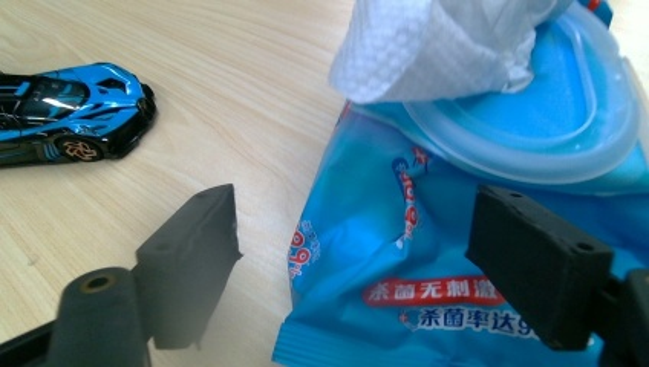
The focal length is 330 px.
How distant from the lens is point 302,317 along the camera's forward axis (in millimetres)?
106

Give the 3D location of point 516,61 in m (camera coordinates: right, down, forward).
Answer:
(0.071, -0.045, 0.122)

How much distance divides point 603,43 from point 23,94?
289 mm

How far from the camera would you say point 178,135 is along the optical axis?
0.211m

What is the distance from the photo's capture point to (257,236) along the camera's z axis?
0.166m

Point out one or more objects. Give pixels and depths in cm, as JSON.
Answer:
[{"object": "car", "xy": [69, 110], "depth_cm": 19.6}, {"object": "wipe", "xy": [437, 46], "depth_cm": 9.3}, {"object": "pack", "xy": [345, 259], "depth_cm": 11.3}]

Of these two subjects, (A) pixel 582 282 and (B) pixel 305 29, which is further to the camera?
(B) pixel 305 29

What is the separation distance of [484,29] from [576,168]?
52 mm

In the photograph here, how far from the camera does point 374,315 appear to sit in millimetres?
105

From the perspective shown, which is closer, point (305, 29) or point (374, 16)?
point (374, 16)

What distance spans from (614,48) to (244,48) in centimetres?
22.6

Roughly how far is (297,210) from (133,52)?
0.209 m

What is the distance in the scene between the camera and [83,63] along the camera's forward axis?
266 millimetres

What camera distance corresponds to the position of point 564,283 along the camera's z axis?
6.3 cm

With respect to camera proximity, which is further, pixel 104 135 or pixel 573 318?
pixel 104 135

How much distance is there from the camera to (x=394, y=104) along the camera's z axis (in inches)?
4.50

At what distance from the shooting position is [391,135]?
119mm

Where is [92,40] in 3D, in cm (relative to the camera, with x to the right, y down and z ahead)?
(-20.0, -12.3, 28.5)
